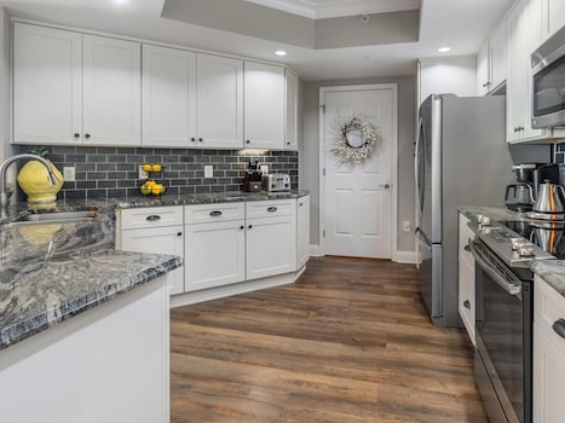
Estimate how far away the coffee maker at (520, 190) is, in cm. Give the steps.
Endpoints: (524, 164), (518, 211)
Real span ≈ 31.7 cm
Span in pixels = √((524 − 518)² + (211 − 164)²) = 47 px
Focal length ≈ 340 px
Depth = focal length × real span ÷ span in pixels = 340 × 31.7 ÷ 47 = 229.3 cm
